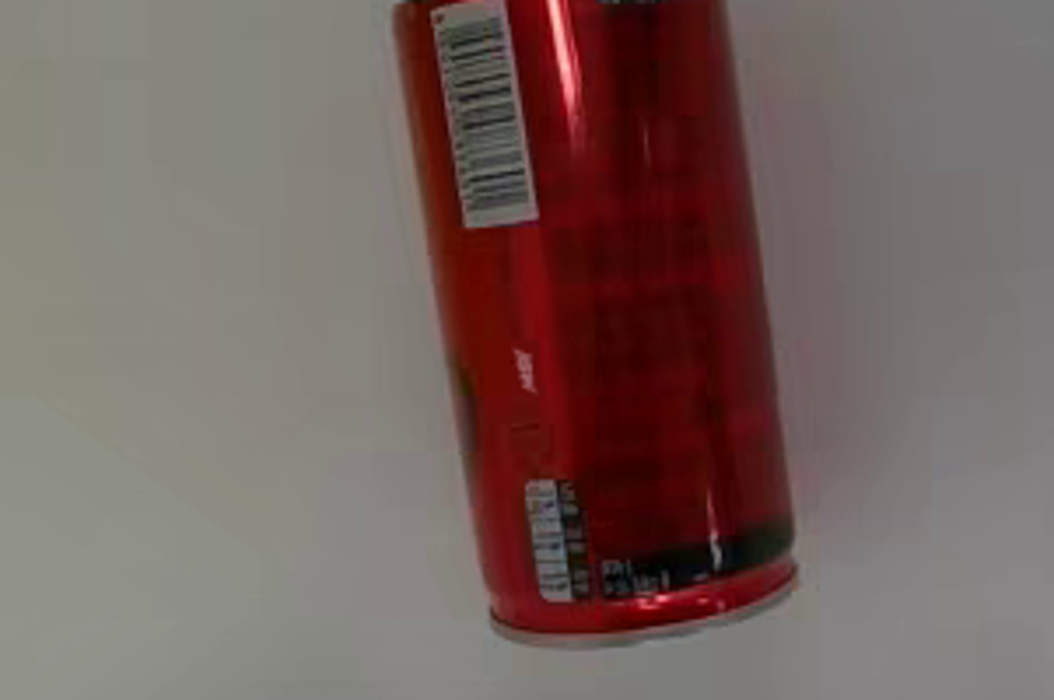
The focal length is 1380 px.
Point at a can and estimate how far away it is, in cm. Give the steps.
Pixel: (597, 292)
Opposite edges: (437, 302), (762, 256)
Apparent span = sqrt((762 - 437)**2 + (302 - 256)**2) = 328 px
Real span ~ 5.1 cm
Depth = focal length * real span / apparent span = 1380 * 5.1 / 328 = 21.5 cm
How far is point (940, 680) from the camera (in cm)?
24.3
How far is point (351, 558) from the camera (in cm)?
27.7
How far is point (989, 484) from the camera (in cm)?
23.5
